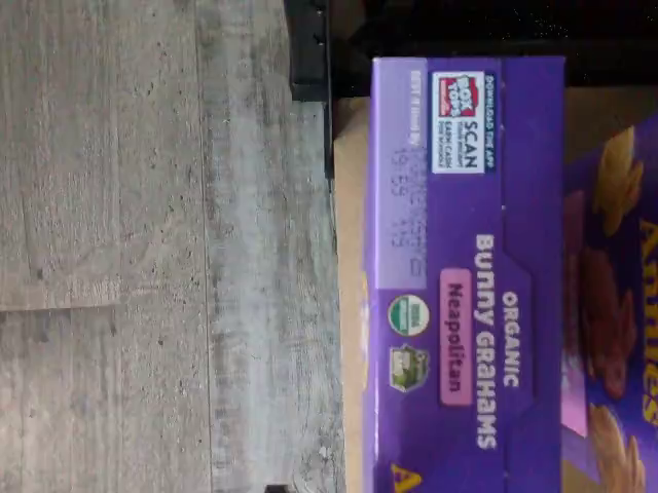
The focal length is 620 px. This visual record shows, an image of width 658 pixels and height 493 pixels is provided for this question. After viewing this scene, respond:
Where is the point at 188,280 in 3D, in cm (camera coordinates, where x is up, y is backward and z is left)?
(-1.6, -41.9, 10.1)

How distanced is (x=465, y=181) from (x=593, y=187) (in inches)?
5.04

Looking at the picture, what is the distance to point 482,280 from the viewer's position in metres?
0.15

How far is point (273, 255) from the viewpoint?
423mm

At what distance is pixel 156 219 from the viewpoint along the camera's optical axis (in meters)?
0.42

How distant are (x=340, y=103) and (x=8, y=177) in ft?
0.78

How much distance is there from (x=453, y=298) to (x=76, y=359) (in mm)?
338

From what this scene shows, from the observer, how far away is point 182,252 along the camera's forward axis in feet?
1.38

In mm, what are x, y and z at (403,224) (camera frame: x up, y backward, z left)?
(8, -150, -16)

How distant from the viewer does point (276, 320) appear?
419mm

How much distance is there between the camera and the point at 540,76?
0.500 feet

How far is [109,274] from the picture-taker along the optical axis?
41.8 centimetres

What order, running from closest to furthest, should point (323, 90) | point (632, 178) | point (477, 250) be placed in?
point (477, 250) < point (632, 178) < point (323, 90)

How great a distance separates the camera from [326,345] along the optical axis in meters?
0.42

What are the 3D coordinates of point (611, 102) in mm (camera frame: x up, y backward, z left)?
(88, -355, -155)

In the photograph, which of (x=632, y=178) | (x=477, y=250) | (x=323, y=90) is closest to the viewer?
(x=477, y=250)

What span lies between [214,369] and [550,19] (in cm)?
28.8

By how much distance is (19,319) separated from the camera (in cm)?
41.4

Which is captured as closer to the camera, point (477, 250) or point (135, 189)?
point (477, 250)

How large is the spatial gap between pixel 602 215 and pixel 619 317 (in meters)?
0.04

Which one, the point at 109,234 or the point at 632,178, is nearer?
the point at 632,178

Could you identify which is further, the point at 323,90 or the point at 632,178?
the point at 323,90

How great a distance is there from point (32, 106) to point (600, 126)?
0.37m
